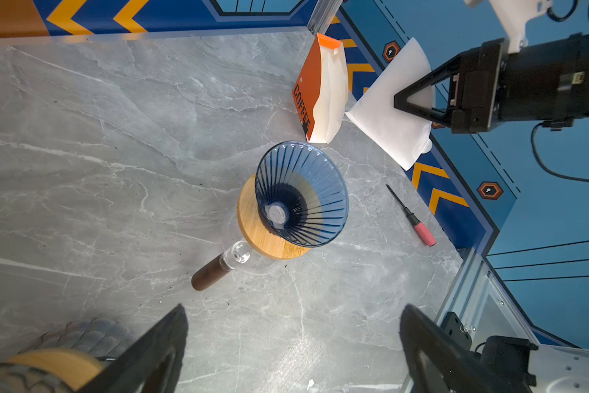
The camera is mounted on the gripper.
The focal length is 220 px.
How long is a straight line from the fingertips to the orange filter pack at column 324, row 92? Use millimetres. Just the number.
380
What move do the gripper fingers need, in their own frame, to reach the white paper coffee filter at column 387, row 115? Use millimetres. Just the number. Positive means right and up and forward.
123, 42, 235
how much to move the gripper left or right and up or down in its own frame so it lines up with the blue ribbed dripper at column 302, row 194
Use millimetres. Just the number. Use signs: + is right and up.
10, -27
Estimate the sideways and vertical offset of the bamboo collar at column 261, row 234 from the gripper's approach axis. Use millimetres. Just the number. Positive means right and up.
-33, -50
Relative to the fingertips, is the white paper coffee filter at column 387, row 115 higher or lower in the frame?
higher
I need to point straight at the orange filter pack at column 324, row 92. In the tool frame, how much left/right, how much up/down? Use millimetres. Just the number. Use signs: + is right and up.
57, 60
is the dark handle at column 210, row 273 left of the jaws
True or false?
true
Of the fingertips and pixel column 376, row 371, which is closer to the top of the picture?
the fingertips
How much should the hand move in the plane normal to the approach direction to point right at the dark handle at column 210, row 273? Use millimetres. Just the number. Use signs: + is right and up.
-90, -94
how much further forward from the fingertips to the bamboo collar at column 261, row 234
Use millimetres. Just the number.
123
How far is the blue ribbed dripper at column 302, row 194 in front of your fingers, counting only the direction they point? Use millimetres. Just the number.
162
